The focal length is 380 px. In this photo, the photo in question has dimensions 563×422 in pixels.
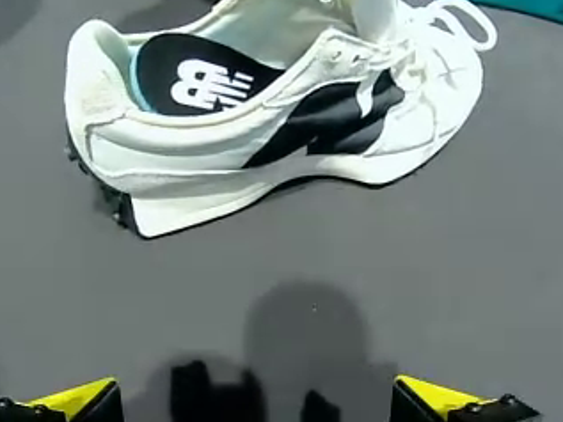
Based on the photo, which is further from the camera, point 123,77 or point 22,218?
point 22,218

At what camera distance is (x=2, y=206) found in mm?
223

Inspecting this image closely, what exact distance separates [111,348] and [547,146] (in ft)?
1.306

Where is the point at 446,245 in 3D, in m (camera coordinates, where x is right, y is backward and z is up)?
(0.113, -0.239, -0.021)

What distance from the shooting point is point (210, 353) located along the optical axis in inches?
7.80

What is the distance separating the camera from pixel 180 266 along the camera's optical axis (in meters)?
0.218

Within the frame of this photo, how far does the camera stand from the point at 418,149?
0.237 meters

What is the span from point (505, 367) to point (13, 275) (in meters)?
0.339

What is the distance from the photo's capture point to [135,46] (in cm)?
16.0

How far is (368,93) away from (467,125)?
0.146 meters

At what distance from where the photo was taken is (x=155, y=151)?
0.538 ft

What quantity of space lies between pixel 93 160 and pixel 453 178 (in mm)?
241

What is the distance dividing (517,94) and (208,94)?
31.4cm

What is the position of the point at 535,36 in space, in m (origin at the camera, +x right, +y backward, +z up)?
(0.339, -0.379, 0.242)

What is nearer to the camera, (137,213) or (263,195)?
(137,213)

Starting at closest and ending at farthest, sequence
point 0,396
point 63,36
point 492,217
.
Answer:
point 0,396
point 492,217
point 63,36

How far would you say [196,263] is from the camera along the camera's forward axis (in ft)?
0.721

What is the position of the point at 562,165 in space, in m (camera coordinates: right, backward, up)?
(0.269, -0.286, 0.051)

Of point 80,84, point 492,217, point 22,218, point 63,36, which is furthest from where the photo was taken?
point 63,36

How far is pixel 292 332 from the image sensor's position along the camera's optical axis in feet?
0.682

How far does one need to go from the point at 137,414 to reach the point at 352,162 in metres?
0.198

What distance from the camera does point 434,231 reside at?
24.3 centimetres

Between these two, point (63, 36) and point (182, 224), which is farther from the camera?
point (63, 36)
